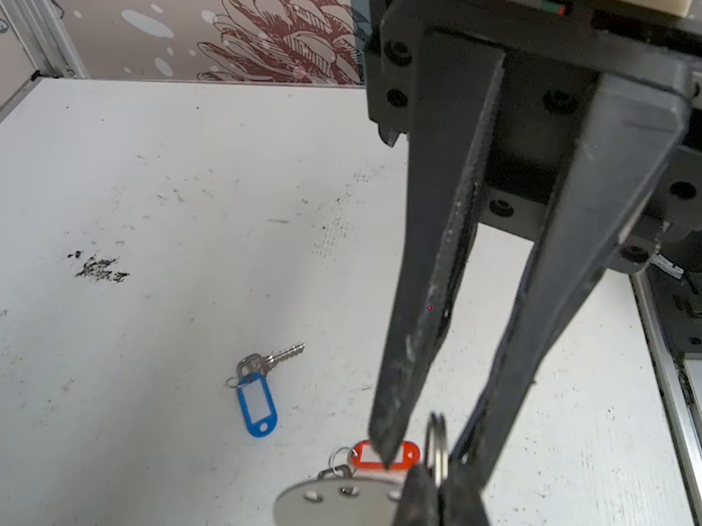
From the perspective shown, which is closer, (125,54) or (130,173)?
(130,173)

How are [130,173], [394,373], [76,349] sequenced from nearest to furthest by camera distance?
[394,373], [76,349], [130,173]

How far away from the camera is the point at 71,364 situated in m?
0.48

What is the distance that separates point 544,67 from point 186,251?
0.47 meters

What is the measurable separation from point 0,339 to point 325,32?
46.4cm

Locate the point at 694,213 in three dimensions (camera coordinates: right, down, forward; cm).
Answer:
(9.3, -1.2, 13.2)

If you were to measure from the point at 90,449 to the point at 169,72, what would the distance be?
1.720 feet

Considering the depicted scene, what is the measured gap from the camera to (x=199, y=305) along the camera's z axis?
1.648ft

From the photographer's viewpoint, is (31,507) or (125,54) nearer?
(31,507)

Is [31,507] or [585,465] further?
[31,507]

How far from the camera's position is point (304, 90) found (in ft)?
2.24

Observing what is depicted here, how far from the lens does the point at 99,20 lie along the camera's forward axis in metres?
0.74

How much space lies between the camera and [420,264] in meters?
0.10

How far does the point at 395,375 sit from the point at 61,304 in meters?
0.49

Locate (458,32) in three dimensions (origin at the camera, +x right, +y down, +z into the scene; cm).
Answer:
(2.4, -4.9, 11.2)

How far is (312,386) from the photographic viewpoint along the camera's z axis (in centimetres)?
44.4

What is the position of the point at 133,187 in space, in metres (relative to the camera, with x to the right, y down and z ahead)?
(-0.224, -0.079, 0.602)

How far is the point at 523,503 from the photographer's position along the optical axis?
0.37 metres

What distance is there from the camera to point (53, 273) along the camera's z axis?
0.54 m

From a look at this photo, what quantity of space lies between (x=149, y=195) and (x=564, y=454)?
461 mm

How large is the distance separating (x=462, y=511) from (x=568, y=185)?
5.7cm

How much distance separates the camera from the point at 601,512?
0.36 meters

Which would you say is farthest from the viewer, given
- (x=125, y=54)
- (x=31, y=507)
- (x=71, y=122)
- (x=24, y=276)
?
(x=125, y=54)
